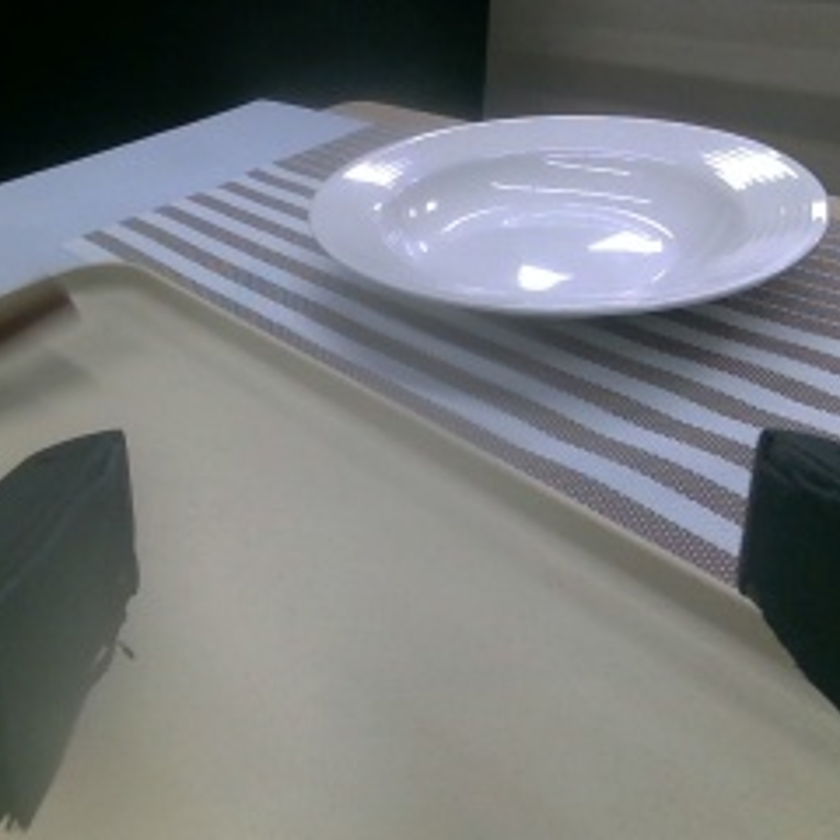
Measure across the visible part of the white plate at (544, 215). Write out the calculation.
Real size ≈ 20.2 cm
Opposite edges: (313, 215), (827, 215)
Size in the image = 827 − 313 = 514 px
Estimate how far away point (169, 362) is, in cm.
30.0
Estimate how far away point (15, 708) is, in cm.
6.5
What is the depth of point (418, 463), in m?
0.238
